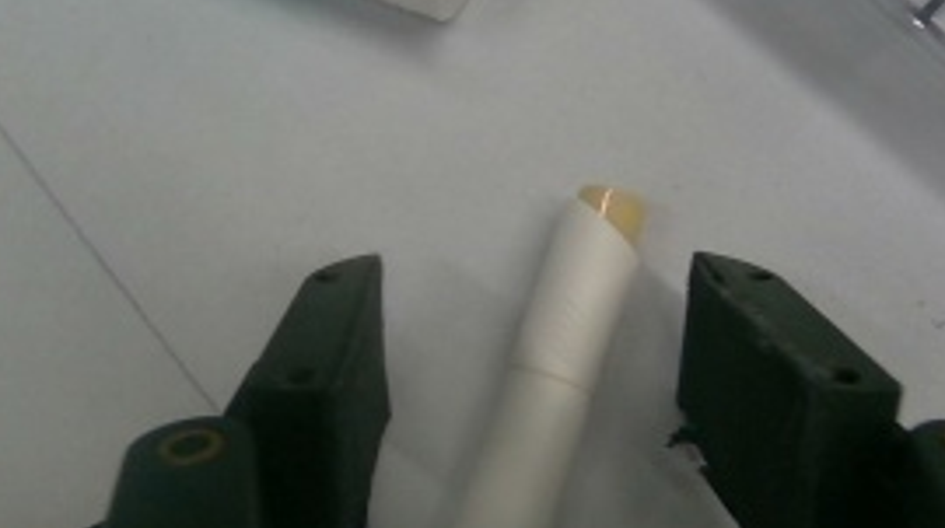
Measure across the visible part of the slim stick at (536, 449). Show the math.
Physical size ≈ 1.1 cm
Edges: (489, 434), (572, 462)
Size in the image = sqrt((572 - 489)^2 + (462 - 434)^2) = 88 px
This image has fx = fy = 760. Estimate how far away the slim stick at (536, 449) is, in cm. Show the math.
Depth = focal length * physical size / size in the image = 760 * 1.1 / 88 = 9.5 cm
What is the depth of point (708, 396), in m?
0.087
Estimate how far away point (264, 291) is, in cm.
11.4
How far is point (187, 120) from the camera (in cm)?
12.2
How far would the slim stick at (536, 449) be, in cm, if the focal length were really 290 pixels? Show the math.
Depth = focal length * physical size / size in the image = 290 * 1.1 / 88 = 3.6 cm
